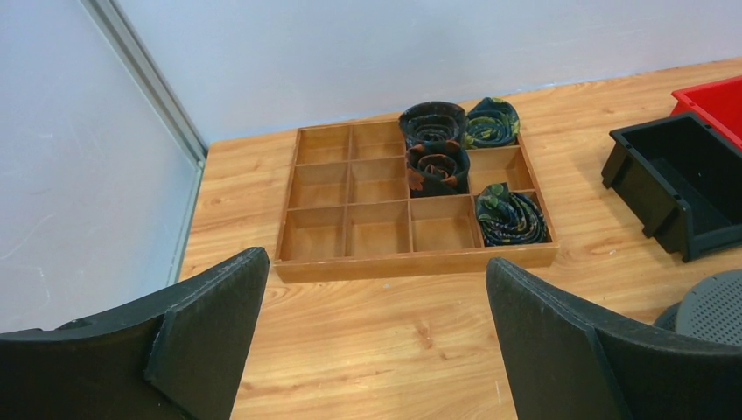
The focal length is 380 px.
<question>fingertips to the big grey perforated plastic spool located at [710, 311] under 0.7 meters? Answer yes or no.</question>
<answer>Yes.</answer>
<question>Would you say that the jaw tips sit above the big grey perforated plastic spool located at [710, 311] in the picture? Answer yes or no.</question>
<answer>Yes.</answer>
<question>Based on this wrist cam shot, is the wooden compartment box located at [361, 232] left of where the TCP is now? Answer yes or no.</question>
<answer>Yes.</answer>
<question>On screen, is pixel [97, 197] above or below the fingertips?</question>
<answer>Above.</answer>
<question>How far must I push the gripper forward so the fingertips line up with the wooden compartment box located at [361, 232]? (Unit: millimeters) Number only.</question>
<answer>243</answer>
